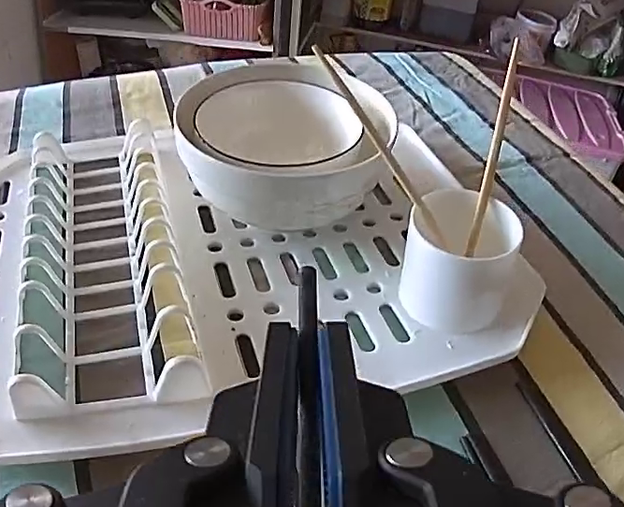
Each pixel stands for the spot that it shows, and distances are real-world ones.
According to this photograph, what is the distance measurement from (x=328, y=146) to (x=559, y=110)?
1278 millimetres

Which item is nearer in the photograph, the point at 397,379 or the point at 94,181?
the point at 397,379

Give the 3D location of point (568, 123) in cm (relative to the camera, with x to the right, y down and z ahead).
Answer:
(68.3, -33.1, 139.3)

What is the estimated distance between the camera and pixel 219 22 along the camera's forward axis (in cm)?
133.4

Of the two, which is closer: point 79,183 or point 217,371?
point 217,371

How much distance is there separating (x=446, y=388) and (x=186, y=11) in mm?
1270

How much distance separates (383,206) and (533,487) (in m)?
0.239

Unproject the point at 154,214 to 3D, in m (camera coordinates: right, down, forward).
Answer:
(-0.110, -0.026, 0.393)

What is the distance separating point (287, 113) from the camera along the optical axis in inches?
16.54

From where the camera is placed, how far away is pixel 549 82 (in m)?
1.556

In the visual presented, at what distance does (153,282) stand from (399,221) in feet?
0.617

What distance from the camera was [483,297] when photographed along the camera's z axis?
32.4 centimetres

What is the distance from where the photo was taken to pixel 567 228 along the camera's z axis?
17.60 inches

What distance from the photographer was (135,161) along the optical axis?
0.425 meters

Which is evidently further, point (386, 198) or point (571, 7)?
point (571, 7)

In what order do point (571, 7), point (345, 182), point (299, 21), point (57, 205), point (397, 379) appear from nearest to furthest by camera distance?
point (397, 379)
point (345, 182)
point (57, 205)
point (299, 21)
point (571, 7)

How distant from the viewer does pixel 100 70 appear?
161.4 centimetres

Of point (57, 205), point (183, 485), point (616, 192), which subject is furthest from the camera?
point (616, 192)

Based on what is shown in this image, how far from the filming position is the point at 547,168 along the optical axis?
0.512 m

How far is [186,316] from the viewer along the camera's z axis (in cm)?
30.8

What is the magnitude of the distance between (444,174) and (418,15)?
127.9 centimetres

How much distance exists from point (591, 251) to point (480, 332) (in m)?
0.158

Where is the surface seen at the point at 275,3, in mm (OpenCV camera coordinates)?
(-89, -603, 1300)
